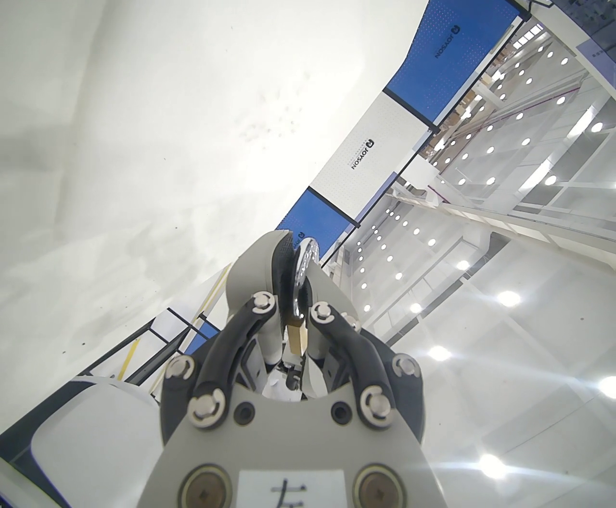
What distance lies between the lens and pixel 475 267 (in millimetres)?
8402

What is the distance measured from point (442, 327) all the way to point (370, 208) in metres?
7.568

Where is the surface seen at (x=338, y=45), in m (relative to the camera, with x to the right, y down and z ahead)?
(0.033, -0.181, 0.189)

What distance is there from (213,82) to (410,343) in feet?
34.632

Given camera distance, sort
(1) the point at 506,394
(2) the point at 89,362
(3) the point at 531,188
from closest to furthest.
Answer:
1. (2) the point at 89,362
2. (1) the point at 506,394
3. (3) the point at 531,188

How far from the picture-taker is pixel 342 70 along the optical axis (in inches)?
9.49

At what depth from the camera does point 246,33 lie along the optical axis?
0.352ft

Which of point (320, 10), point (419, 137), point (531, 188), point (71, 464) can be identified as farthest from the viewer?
point (531, 188)

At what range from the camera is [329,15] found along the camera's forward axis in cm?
14.9

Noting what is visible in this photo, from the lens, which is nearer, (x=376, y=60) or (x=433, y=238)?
(x=376, y=60)

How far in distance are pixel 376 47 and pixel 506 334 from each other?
901.1 centimetres

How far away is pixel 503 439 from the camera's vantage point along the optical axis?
5.365 meters

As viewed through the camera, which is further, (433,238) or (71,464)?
(433,238)

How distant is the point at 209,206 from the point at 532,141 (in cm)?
1267.4

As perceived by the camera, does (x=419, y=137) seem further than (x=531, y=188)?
No

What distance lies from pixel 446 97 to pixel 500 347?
7388 mm

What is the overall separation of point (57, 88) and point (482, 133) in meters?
15.110

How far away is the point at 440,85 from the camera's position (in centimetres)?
238.6

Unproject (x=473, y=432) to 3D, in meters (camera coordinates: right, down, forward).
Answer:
(4.861, 4.974, 5.987)

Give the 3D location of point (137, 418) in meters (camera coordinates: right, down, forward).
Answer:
(-0.284, 0.286, 0.381)

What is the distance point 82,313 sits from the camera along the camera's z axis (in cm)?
16.3

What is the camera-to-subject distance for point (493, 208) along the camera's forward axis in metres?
8.460

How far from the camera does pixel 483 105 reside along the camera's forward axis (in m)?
10.515
